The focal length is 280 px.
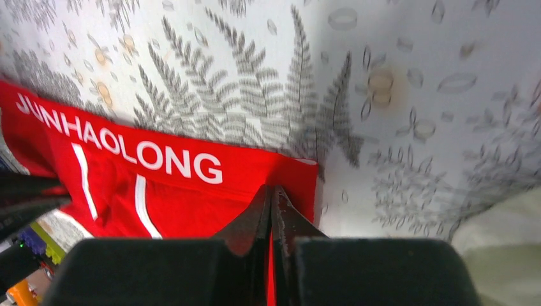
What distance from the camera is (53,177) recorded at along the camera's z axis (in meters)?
0.289

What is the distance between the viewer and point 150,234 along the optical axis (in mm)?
220

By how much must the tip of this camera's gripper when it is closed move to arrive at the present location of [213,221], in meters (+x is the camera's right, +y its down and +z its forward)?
(-0.038, 0.025, 0.031)

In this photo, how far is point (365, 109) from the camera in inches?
4.38

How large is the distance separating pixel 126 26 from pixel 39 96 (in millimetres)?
152

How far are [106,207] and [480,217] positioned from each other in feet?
0.918

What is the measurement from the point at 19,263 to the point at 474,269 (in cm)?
65.4

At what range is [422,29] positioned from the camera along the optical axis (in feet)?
0.297

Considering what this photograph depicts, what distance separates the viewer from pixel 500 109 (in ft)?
0.296

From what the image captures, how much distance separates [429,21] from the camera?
8.9cm

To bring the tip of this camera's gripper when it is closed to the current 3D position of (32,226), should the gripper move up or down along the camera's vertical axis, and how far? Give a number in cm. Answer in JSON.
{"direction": "down", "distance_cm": 9.5}

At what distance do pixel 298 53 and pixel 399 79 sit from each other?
0.134 ft

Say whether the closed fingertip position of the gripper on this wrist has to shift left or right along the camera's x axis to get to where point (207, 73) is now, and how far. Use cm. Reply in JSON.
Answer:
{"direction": "left", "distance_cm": 3.3}

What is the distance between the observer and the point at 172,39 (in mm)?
142

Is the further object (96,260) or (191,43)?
(191,43)

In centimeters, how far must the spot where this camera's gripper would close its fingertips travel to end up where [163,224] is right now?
10.7

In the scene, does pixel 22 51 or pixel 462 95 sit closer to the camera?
pixel 462 95

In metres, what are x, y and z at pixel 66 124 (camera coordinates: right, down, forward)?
(-0.171, -0.026, 0.225)

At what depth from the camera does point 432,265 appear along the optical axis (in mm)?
32

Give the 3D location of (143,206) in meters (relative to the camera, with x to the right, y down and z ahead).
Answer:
(-0.101, 0.039, 0.213)

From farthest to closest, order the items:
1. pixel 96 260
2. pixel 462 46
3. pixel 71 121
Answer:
pixel 71 121 → pixel 462 46 → pixel 96 260

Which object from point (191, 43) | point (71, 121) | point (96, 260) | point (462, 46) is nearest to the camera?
point (96, 260)

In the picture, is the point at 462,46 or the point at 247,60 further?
the point at 247,60

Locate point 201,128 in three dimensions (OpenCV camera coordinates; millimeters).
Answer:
(-42, -16, 161)

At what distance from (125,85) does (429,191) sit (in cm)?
18.2

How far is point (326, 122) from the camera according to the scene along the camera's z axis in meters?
0.122

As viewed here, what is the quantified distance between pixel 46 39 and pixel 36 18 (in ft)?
0.043
